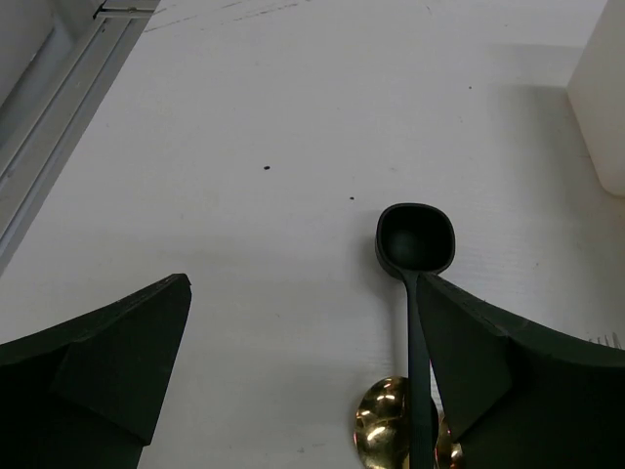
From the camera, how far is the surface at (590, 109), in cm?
28.6 cm
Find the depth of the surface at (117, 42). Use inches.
15.5 in
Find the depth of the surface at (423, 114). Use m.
0.314 m
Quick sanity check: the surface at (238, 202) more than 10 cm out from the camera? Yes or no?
yes
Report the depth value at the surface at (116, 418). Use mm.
97 mm
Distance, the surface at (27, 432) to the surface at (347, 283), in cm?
17.9 cm
